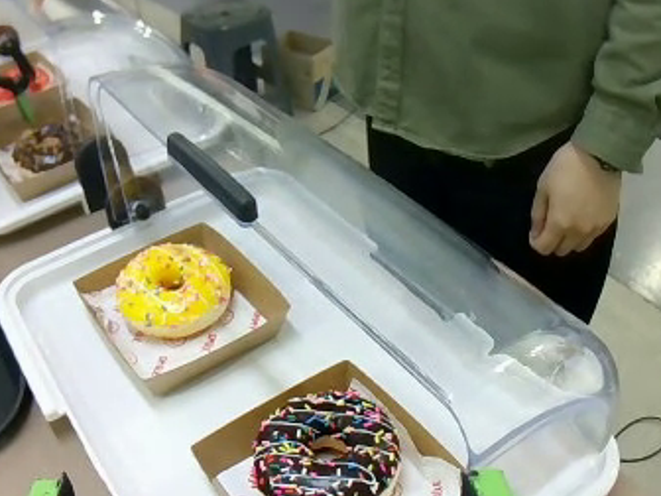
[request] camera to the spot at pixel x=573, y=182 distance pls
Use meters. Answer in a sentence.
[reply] From where the picture was taken, the spot at pixel x=573, y=182 is about 0.556 m away.
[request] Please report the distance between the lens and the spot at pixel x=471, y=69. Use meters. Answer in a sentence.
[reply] In camera coordinates, the spot at pixel x=471, y=69 has a depth of 0.612 m.
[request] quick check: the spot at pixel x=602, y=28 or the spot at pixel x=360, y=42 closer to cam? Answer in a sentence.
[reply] Checking the spot at pixel x=602, y=28 against the spot at pixel x=360, y=42, the one with less depth is the spot at pixel x=602, y=28.
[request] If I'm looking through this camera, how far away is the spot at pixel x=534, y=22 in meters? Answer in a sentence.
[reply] The camera is separated from the spot at pixel x=534, y=22 by 0.556 m.
